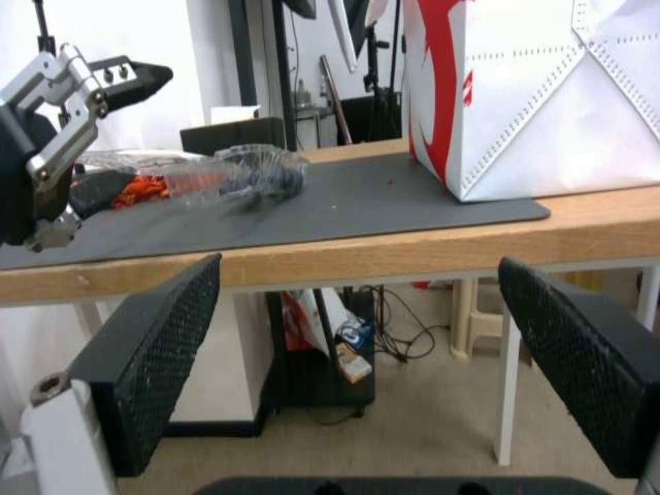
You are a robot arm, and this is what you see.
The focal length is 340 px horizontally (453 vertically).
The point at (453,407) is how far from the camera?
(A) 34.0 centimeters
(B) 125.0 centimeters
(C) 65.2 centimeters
B
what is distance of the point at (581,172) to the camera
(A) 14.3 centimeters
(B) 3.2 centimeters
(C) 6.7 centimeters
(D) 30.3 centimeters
D
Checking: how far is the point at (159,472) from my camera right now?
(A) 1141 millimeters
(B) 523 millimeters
A
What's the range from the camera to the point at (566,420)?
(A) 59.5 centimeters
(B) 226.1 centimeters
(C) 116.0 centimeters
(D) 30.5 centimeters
C
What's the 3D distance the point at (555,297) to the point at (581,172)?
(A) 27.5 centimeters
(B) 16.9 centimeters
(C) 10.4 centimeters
A
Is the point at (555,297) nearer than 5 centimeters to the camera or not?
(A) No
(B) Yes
A
